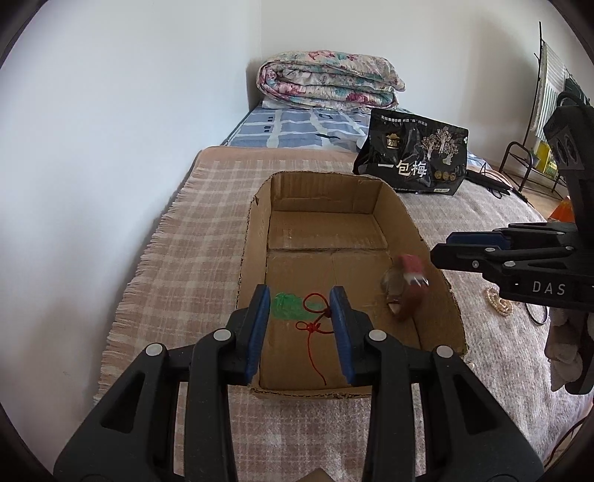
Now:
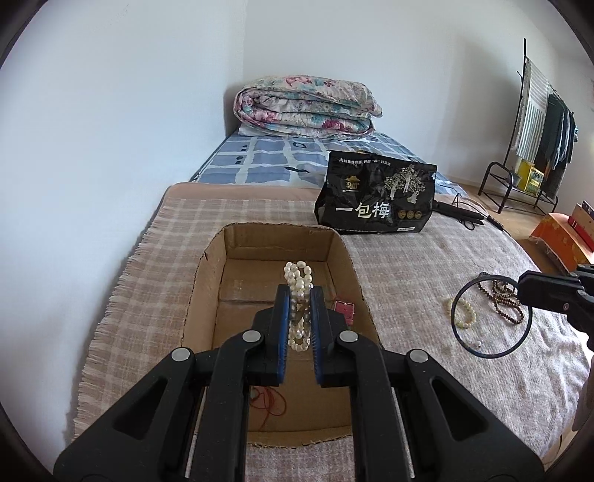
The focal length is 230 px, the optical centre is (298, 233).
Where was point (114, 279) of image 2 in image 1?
[147, 237]
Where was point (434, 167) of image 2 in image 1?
[466, 131]
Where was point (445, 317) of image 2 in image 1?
hidden
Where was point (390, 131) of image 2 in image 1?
[411, 107]
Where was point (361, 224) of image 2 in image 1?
[401, 182]
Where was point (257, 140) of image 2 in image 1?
[282, 112]
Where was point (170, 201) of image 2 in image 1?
[204, 163]
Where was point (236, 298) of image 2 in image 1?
[287, 246]
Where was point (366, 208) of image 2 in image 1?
[406, 166]
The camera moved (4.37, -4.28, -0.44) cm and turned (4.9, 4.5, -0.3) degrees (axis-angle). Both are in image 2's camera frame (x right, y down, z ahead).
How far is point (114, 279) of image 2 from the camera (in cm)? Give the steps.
Match in image 1: (147, 237)
Lens distortion: too large to triangulate
Estimated depth: about 27.8 cm
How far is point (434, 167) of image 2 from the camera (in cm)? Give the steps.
Match in image 1: (466, 131)
Lens distortion: too large to triangulate
Estimated depth: about 38.4 cm
